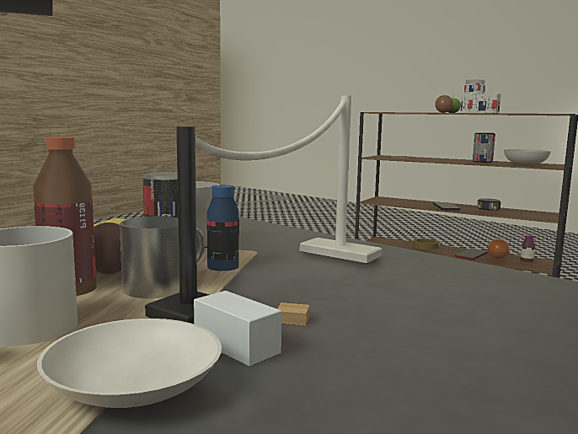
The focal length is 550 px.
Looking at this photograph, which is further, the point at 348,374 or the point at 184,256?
the point at 184,256

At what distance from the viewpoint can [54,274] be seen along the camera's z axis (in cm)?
49.0

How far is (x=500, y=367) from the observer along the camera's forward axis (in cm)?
46.7

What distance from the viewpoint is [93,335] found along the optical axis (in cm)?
45.3

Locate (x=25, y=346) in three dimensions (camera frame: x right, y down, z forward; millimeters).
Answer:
(-234, 115, 479)

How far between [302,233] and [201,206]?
223 mm

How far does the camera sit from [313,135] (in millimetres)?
719

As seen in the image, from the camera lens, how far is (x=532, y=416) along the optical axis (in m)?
0.392

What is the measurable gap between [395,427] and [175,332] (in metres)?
0.200

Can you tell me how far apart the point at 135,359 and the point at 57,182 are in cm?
24.3

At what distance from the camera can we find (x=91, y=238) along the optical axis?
2.053 feet

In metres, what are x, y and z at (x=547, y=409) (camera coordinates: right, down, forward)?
(0.187, 0.140, 0.401)

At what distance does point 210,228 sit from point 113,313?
19.6 cm

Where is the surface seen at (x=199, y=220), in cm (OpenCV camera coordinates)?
(-13.9, 0.5, 84.1)

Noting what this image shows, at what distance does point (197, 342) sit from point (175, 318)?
8.4 centimetres

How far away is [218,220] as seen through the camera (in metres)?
0.716

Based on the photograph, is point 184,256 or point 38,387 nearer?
point 38,387

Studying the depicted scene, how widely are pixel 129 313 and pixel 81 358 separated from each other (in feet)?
0.441

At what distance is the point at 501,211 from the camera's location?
210.8 centimetres

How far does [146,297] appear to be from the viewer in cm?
61.2
